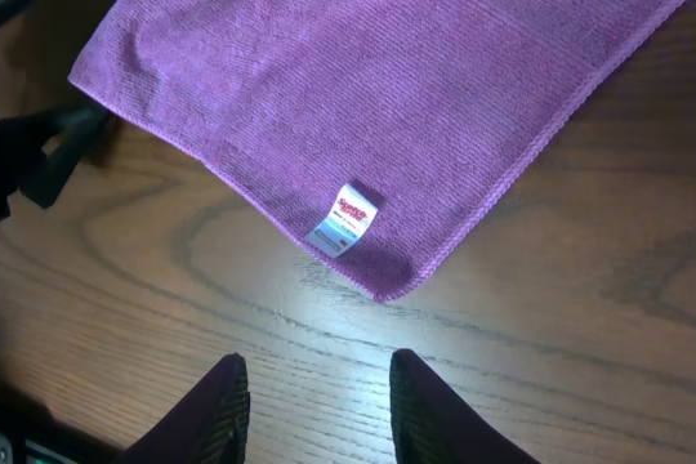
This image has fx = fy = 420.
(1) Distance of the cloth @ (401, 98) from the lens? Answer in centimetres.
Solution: The estimated depth of the cloth @ (401, 98) from the camera is 20 centimetres.
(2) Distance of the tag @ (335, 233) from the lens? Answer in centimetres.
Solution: The estimated depth of the tag @ (335, 233) from the camera is 21 centimetres.
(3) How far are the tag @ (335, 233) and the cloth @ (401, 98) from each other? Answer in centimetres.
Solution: The estimated distance from the cloth @ (401, 98) to the tag @ (335, 233) is 7 centimetres.
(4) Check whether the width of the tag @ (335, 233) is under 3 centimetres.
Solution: yes
